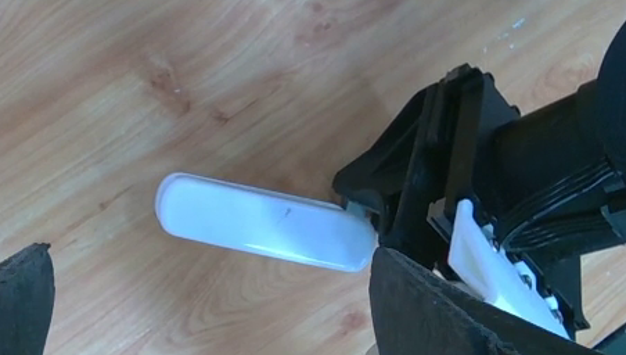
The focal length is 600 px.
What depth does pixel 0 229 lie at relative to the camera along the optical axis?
276mm

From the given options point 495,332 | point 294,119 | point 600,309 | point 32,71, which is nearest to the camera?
point 495,332

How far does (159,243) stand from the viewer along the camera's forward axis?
30.7 centimetres

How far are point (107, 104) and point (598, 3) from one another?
0.981ft

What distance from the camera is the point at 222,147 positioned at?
0.314 m

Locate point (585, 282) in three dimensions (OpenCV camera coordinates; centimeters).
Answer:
(17.1, 6.7, 41.2)

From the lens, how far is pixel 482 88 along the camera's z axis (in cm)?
25.5

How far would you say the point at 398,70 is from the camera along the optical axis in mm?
348

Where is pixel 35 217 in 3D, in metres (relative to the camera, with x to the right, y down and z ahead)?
(-0.139, 0.020, 0.282)

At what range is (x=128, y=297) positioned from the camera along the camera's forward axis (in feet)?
0.995

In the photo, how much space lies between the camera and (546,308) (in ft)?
0.731

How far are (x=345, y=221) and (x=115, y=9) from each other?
0.153 m

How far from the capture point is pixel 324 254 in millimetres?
288

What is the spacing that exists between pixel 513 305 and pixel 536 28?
0.227 m

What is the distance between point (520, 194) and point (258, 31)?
0.518ft

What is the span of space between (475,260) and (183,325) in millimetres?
174

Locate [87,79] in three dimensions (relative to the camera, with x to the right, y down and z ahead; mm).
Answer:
(-112, -49, 285)

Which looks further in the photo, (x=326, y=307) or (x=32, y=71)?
(x=326, y=307)

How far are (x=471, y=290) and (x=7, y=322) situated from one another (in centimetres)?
14.7

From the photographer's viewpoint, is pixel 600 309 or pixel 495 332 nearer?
pixel 495 332

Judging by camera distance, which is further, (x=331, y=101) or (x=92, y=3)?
(x=331, y=101)

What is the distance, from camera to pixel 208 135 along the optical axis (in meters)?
0.311

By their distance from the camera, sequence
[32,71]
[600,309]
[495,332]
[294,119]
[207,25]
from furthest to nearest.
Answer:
[600,309], [294,119], [207,25], [32,71], [495,332]
